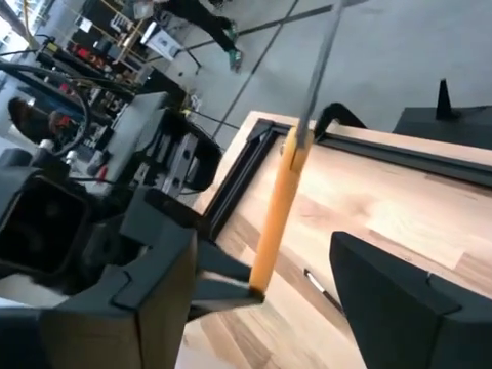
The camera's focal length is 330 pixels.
> How far do the arm's fingertips sit from the scissors located at (275, 209) in centimeters?
2
